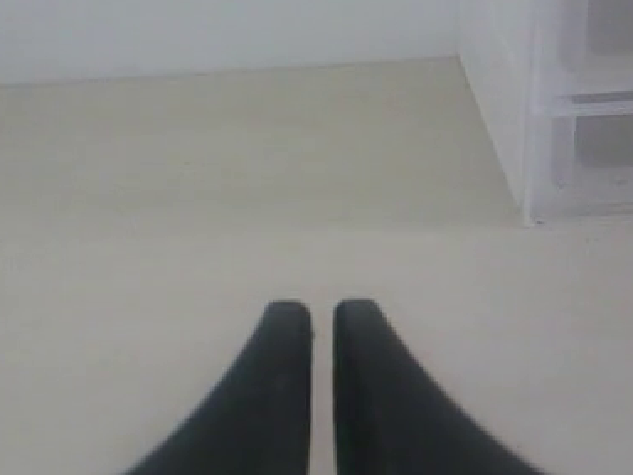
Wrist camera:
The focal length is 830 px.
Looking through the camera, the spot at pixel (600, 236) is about 471 millimeters away.
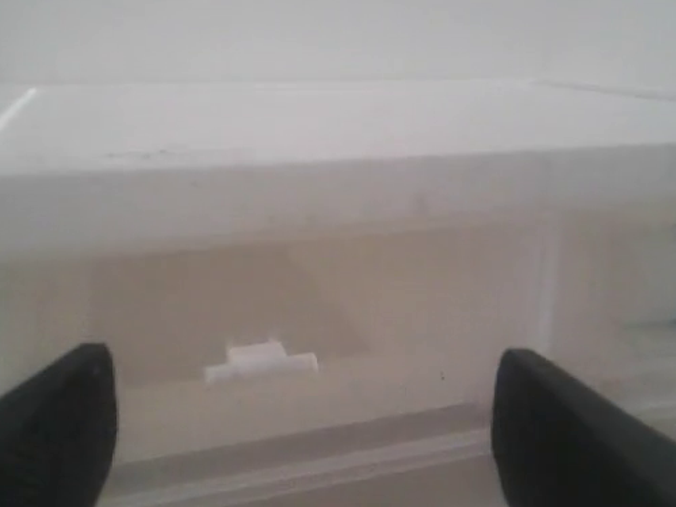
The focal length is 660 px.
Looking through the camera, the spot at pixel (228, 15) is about 363 millimeters away.
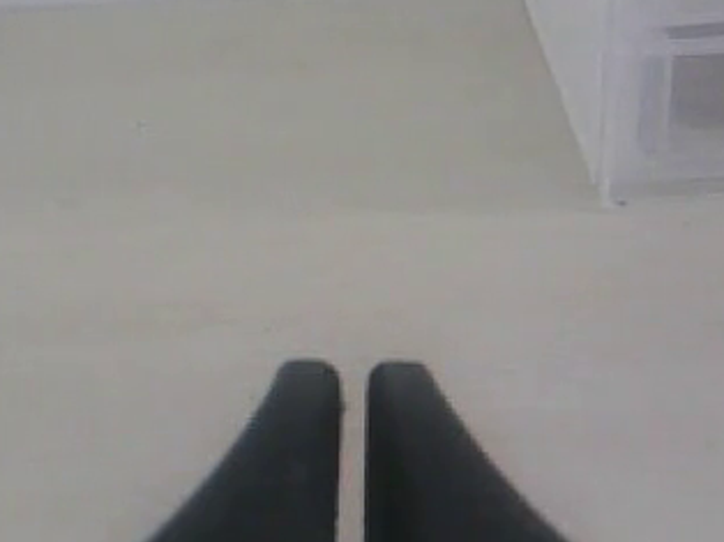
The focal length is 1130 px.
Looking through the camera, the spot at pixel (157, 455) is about 386 millimeters away.
